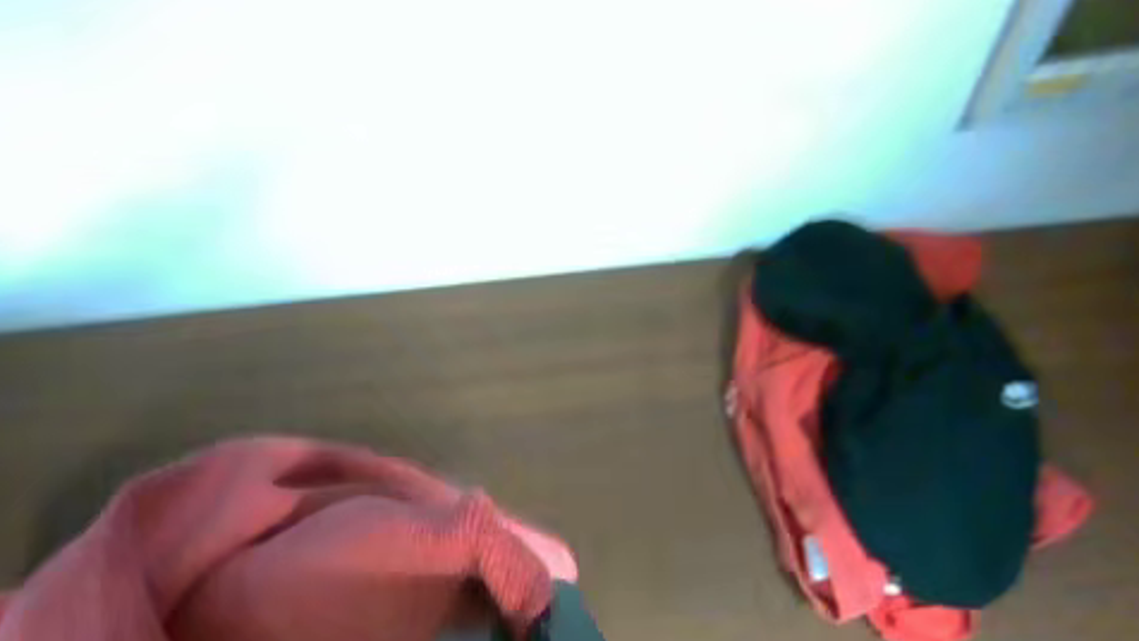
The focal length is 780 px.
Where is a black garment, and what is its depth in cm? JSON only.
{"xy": [929, 407], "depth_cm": 56.4}
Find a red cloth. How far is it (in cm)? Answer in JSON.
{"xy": [786, 369], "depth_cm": 63.0}
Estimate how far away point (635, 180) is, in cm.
64.8
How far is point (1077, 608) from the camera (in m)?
0.554
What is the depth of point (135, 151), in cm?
60.4
